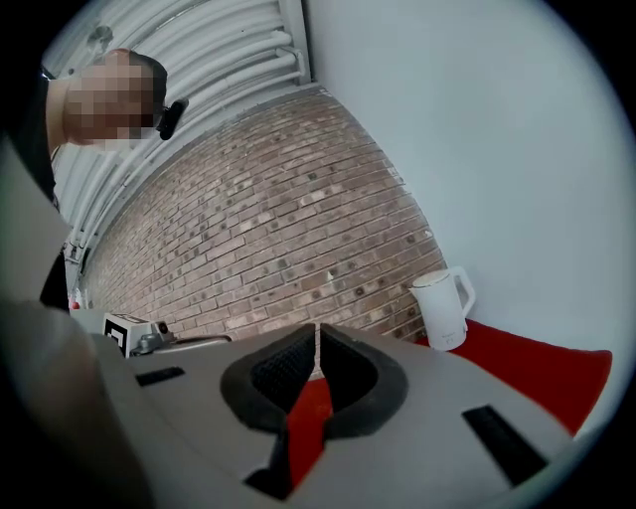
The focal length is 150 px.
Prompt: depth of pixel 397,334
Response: ~55.6 cm.

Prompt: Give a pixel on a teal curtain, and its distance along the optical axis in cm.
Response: I don't see a teal curtain.

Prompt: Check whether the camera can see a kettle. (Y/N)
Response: Y.

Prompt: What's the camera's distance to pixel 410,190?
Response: ~64.7 cm.

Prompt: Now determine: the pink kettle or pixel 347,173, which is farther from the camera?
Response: I don't see any pink kettle in this image.

